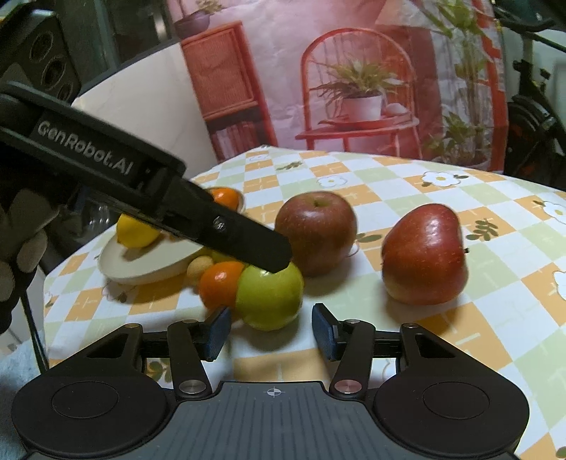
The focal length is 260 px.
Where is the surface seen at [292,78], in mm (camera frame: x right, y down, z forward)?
(70, -532, 706)

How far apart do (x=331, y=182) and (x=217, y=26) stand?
2.272 ft

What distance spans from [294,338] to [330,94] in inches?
32.15

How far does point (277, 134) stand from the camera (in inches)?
31.99

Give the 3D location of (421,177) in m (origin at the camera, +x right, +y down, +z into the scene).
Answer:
(0.206, -0.095, 0.310)

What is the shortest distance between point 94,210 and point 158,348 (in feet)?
4.200

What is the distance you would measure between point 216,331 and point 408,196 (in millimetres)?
266

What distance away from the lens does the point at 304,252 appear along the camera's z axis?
0.596ft

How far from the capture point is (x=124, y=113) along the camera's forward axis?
100.0cm

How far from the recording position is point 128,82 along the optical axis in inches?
36.37

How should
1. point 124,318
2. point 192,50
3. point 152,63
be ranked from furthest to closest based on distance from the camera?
point 152,63 > point 192,50 > point 124,318

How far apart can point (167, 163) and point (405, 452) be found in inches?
3.49

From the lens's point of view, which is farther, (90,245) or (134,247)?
(90,245)

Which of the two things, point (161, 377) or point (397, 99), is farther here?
point (397, 99)

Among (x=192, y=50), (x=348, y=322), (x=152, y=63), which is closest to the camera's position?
(x=348, y=322)

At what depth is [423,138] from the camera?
0.798 m

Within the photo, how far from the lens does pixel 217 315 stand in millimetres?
118

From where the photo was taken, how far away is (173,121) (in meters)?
1.045

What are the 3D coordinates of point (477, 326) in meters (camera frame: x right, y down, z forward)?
(0.132, 0.050, 0.124)

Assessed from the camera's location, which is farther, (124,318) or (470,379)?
(124,318)

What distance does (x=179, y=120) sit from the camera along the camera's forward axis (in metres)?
1.045

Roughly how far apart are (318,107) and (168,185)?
0.841 m

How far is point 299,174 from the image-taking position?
1.331ft
